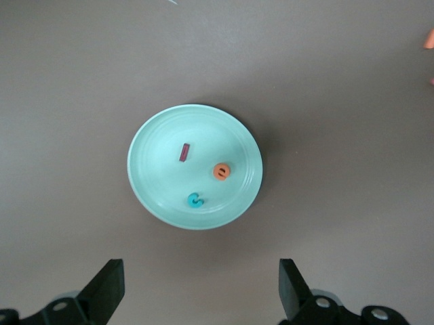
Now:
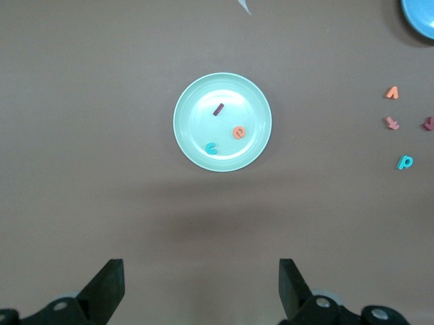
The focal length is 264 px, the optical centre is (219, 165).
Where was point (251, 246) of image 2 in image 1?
hidden
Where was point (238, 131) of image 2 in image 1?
[219, 171]
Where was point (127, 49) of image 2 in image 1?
[41, 115]
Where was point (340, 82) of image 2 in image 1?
[345, 54]
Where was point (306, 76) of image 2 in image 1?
[292, 64]
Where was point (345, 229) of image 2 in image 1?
[398, 239]
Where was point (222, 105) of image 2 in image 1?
[187, 145]
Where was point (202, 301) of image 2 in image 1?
out of view
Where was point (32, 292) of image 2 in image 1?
out of view
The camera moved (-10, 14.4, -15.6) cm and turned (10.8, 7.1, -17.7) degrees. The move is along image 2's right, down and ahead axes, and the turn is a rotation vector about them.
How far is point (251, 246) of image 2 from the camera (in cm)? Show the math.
Same point in image 1: hidden, so can't triangulate
Depth by eye ≈ 59.6 cm
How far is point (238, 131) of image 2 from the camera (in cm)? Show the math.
Same point in image 1: (219, 171)
Lens distortion: small
With the camera's turn undone = (219, 171) rotated by (-10.8, -7.1, 17.7) degrees = (176, 216)
Disparity in y = 216 - 131 = 85 px
Pixels from centre = 216 - 165 = 51 px
Depth = (focal length · move down - pixels from centre · move ahead) / disparity = (264 · 14.4 - 51 · (-15.6)) / 85 = (3801.6 - (-795.6)) / 85 = 4597.2 / 85 = 54.1 cm
